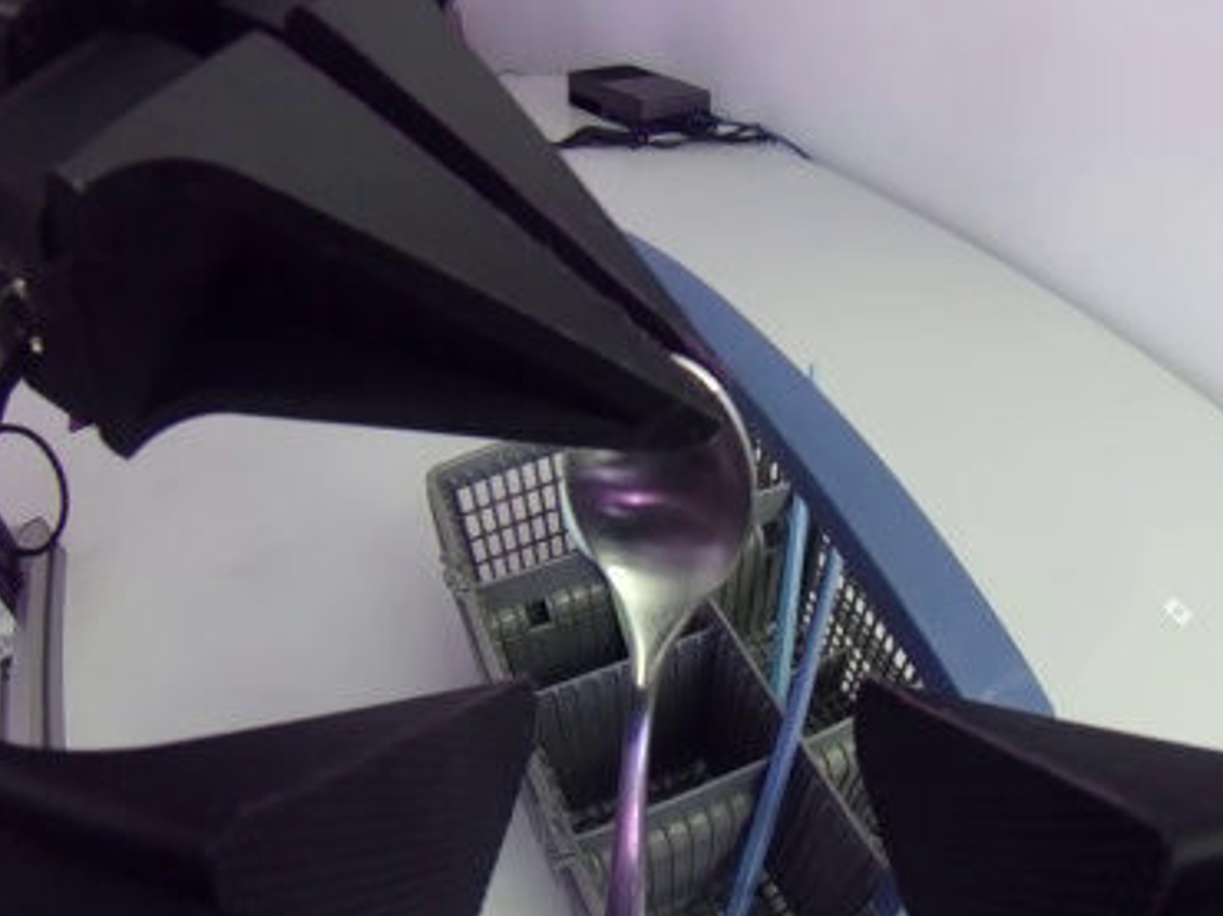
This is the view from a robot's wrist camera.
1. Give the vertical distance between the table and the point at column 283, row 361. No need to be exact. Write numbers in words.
two hundred sixty-two millimetres
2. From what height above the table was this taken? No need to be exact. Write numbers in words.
three hundred fourteen millimetres
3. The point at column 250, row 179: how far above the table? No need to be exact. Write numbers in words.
two hundred ninety-four millimetres
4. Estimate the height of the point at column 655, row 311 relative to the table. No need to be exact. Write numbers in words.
two hundred sixty-six millimetres
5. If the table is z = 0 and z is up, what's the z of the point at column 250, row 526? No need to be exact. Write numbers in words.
zero millimetres
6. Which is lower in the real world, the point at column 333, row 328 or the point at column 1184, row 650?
the point at column 1184, row 650
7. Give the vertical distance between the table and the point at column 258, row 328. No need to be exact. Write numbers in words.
two hundred sixty-seven millimetres
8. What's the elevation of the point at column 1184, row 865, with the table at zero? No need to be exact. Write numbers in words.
two hundred sixty-eight millimetres
